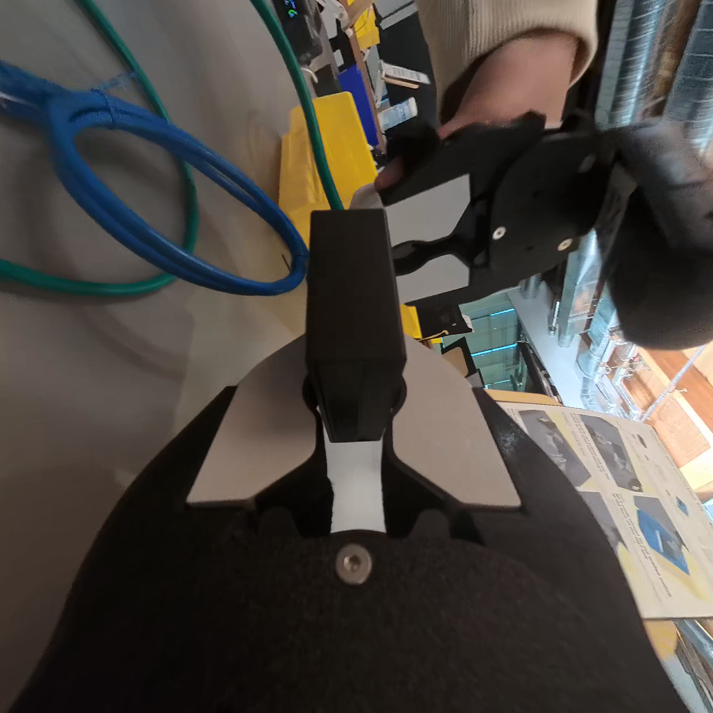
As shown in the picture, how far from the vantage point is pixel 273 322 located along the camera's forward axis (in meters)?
0.265

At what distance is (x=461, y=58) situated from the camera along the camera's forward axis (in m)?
0.172

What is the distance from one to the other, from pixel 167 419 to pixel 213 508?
10.7cm

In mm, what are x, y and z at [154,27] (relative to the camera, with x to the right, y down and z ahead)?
(-142, -231, 210)

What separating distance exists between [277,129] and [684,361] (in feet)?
16.801

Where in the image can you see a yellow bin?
(331, 153)

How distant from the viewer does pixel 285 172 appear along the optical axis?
334mm

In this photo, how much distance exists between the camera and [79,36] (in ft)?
0.500

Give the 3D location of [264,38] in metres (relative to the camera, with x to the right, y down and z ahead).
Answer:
(-0.136, -0.469, 0.441)

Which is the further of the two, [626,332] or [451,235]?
[451,235]

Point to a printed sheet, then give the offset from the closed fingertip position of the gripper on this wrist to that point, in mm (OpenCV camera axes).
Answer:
[602,482], offset (370, 199, 306)

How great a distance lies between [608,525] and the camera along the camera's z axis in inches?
16.13

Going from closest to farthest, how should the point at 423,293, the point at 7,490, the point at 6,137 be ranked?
the point at 7,490
the point at 6,137
the point at 423,293

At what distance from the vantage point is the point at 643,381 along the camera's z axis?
4.339 metres

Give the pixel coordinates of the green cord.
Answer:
[100, 287]

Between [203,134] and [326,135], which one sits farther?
[326,135]

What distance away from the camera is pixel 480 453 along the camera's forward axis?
73mm

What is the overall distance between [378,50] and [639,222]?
3.899 meters

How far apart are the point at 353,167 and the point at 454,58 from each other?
29.4cm

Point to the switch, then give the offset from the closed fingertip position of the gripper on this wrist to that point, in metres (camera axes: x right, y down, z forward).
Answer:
(351,285), offset (0.000, -0.009, -0.065)

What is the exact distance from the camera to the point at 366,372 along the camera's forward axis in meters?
0.073
